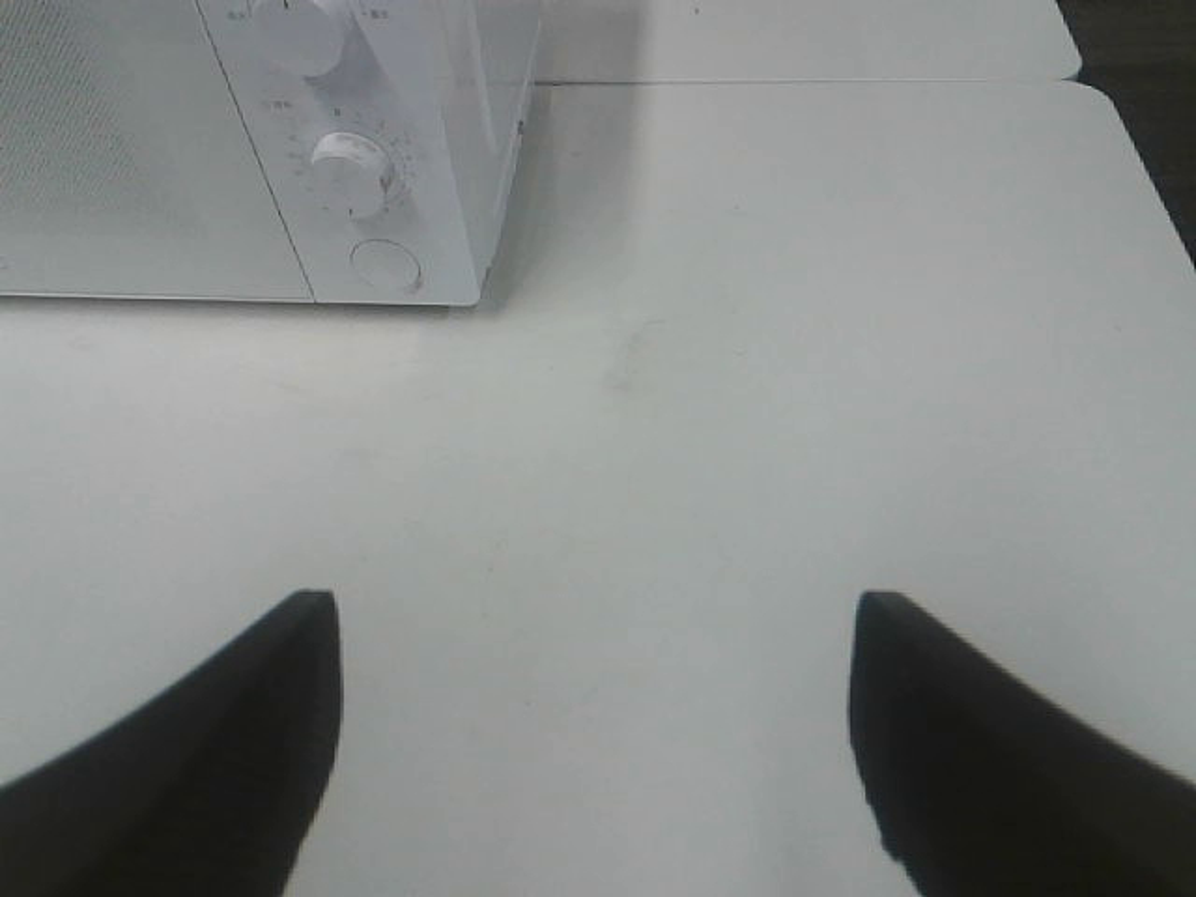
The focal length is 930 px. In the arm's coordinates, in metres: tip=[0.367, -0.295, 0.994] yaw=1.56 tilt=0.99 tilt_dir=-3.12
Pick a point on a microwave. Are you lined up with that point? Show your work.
Microwave: pixel (251, 150)
Where the gripper would land, going straight down: below the picture
Gap right in the picture: about -0.164 m
Gap up in the picture: about 0.314 m
Picture right, in the arm's axes = (cos(yaw), sin(yaw)) = (cos(1.56), sin(1.56)) = (0.011, 1.000)
Picture up, in the arm's axes = (-sin(yaw), cos(yaw)) = (-1.000, 0.011)
Move = gap right * picture right + gap up * picture up = -0.164 * (0.011, 1.000) + 0.314 * (-1.000, 0.011) = (-0.316, -0.161) m
Target = tip + move = (0.367, -0.295) + (-0.316, -0.161) = (0.051, -0.456) m
Length of the move = sqrt((-0.316)^2 + (-0.161)^2) = 0.355 m
Lined up (within 0.02 m)? 0.355 >= 0.02, so no
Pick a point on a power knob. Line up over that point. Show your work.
Power knob: pixel (350, 167)
Where the gripper would land, going straight down: below the picture
Gap right in the picture: about -0.114 m
Gap up in the picture: about 0.293 m
Picture right, in the arm's axes = (cos(yaw), sin(yaw)) = (cos(1.56), sin(1.56)) = (0.011, 1.000)
Picture up, in the arm's axes = (-sin(yaw), cos(yaw)) = (-1.000, 0.011)
Move = gap right * picture right + gap up * picture up = -0.114 * (0.011, 1.000) + 0.293 * (-1.000, 0.011) = (-0.294, -0.111) m
Target = tip + move = (0.367, -0.295) + (-0.294, -0.111) = (0.073, -0.406) m
Length of the move = sqrt((-0.294)^2 + (-0.111)^2) = 0.314 m
Lined up to begin with (within 0.02 m)? 0.314 >= 0.02, so no
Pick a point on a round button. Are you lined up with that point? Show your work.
Round button: pixel (384, 262)
Where the gripper would land, going straight down: below the picture
Gap right in the picture: about -0.116 m
Gap up in the picture: about 0.307 m
Picture right, in the arm's axes = (cos(yaw), sin(yaw)) = (cos(1.56), sin(1.56)) = (0.011, 1.000)
Picture up, in the arm's axes = (-sin(yaw), cos(yaw)) = (-1.000, 0.011)
Move = gap right * picture right + gap up * picture up = -0.116 * (0.011, 1.000) + 0.307 * (-1.000, 0.011) = (-0.308, -0.113) m
Target = tip + move = (0.367, -0.295) + (-0.308, -0.113) = (0.059, -0.408) m
Length of the move = sqrt((-0.308)^2 + (-0.113)^2) = 0.328 m
Lined up (within 0.02 m)? 0.328 >= 0.02, so no
